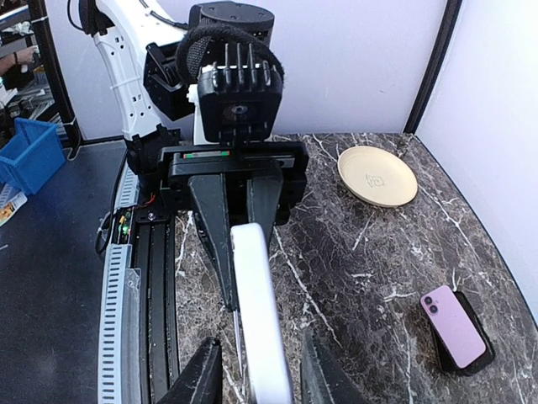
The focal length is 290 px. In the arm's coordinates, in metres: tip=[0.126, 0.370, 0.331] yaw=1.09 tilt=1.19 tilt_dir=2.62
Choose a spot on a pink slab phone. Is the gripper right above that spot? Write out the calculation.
Pink slab phone: pixel (460, 337)
Spot straight below the gripper: (262, 349)
Gap right in the image ≈ 0.343 m
Gap up in the image ≈ 0.055 m
Image right, in the arm's axes = (cos(yaw), sin(yaw)) = (cos(1.09), sin(1.09)) = (0.462, 0.887)
Image up, in the arm's axes = (-sin(yaw), cos(yaw)) = (-0.887, 0.462)
Move = gap right × image right + gap up × image up = 0.343 × (0.462, 0.887) + 0.055 × (-0.887, 0.462) = (0.110, 0.330) m
New position = tip + move = (0.126, 0.370) + (0.110, 0.330) = (0.236, 0.700) m
Length of the move = √(0.110² + 0.330²) = 0.348 m
Lined up (within 0.02 m)? 0.348 ≥ 0.02, so no
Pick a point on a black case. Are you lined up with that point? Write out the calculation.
Black case: pixel (447, 364)
Spot straight below the gripper: (262, 349)
Gap right in the image ≈ 0.326 m
Gap up in the image ≈ 0.019 m, ignoring height (the point only appears below the landing spot because of the viewpoint)
Image right, in the arm's axes = (cos(yaw), sin(yaw)) = (cos(1.09), sin(1.09)) = (0.462, 0.887)
Image up, in the arm's axes = (-sin(yaw), cos(yaw)) = (-0.887, 0.462)
Move = gap right × image right + gap up × image up = 0.326 × (0.462, 0.887) + 0.019 × (-0.887, 0.462) = (0.134, 0.298) m
New position = tip + move = (0.126, 0.370) + (0.134, 0.298) = (0.260, 0.668) m
Length of the move = √(0.134² + 0.298²) = 0.327 m
Lined up (within 0.02 m)? 0.327 ≥ 0.02, so no
